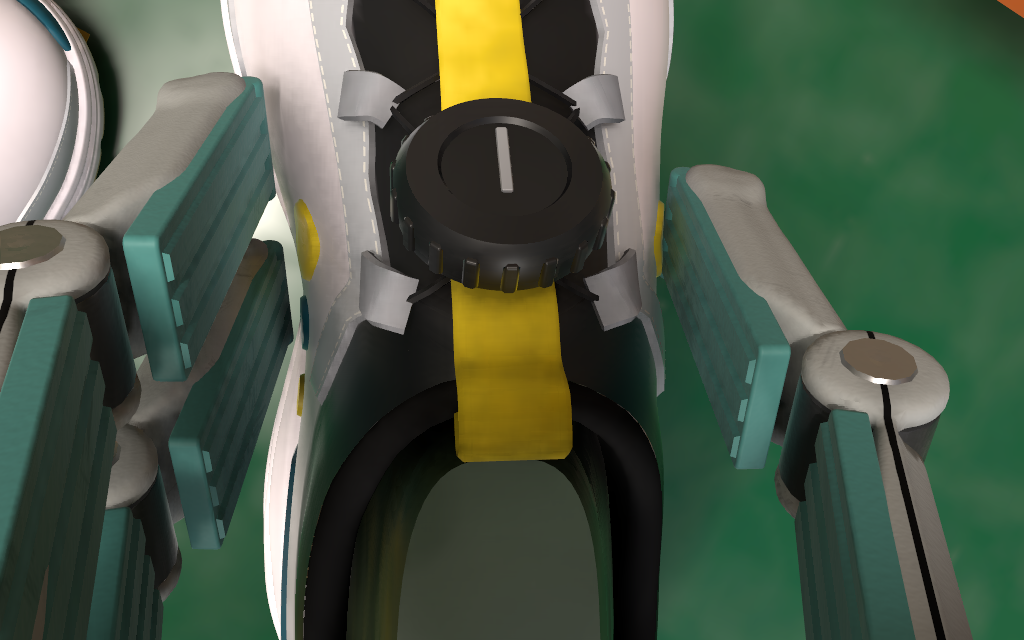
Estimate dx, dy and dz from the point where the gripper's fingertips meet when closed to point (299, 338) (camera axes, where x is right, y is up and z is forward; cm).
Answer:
(-3.5, -1.0, 4.7)

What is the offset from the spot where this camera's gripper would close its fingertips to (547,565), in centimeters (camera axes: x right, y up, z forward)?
(0.9, -3.5, -2.4)

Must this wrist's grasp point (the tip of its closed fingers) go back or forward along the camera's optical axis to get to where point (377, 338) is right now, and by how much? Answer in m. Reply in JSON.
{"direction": "back", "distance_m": 0.025}

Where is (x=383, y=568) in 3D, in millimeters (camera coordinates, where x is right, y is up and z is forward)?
(-15, -30, 113)

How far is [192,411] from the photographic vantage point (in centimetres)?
11.2

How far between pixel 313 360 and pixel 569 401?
56 millimetres

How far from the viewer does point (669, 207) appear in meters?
0.14

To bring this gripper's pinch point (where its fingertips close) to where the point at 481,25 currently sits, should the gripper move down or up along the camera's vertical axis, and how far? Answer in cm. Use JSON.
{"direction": "up", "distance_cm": 3.2}

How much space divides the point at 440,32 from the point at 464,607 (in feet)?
0.23

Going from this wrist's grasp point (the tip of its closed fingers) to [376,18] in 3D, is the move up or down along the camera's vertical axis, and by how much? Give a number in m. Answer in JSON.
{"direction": "up", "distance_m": 0.033}

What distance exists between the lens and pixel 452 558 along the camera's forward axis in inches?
4.21

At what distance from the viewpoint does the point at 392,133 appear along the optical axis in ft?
0.39

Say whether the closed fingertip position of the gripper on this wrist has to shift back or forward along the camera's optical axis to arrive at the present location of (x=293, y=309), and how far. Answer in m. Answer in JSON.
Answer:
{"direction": "forward", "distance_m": 0.198}

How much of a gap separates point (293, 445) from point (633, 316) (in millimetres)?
92

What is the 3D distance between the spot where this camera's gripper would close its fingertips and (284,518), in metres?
0.07

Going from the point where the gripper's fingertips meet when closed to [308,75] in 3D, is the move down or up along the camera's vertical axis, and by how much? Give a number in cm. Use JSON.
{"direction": "up", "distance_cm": 2.7}

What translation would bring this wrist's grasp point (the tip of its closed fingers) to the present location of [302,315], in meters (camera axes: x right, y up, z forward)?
(-0.026, -0.006, 0.011)

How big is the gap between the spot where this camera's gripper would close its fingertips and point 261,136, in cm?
3.6

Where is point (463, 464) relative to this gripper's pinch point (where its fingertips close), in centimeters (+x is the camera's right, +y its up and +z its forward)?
(0.0, -2.2, -2.9)

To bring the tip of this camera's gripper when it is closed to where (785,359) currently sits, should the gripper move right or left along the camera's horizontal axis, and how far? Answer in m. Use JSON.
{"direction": "right", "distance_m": 0.035}
